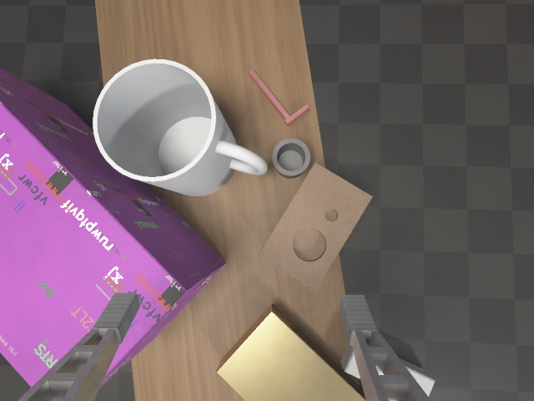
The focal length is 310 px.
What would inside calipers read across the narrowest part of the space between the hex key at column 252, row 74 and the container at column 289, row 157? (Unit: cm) 2.1
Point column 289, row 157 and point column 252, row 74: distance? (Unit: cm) 9.4
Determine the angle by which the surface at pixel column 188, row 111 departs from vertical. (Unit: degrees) 0
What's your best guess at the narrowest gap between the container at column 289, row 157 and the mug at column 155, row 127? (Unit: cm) 1.2
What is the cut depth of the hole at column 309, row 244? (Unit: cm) 0.6
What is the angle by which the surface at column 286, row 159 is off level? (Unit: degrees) 0
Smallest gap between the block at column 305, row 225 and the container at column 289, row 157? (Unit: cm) 0.4
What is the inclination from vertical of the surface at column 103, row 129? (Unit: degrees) 0
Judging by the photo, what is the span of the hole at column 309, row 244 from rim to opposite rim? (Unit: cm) 2.6
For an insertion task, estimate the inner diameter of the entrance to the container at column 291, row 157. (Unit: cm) 2.6
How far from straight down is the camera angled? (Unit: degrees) 5
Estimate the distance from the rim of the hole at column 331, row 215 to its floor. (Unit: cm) 0.5
